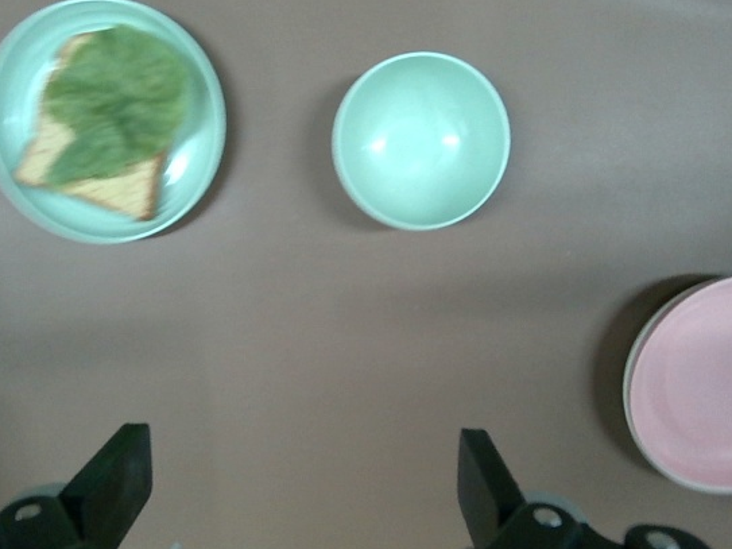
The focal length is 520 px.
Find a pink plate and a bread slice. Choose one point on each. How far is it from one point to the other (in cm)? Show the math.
Pink plate: pixel (694, 374), depth ≈ 46.2 cm
Bread slice: pixel (132, 193), depth ≈ 43.6 cm
Offset across the image ≈ 51.5 cm
Depth offset = 46.2 - 43.6 = 2.6 cm
Straight-line distance = sqrt(offset across the image^2 + depth offset^2) = sqrt(51.5^2 + 2.6^2) = 51.6 cm
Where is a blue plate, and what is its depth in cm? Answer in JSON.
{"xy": [20, 65], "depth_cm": 43.1}
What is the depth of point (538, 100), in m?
0.45
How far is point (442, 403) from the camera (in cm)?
48.1
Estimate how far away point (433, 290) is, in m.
0.47
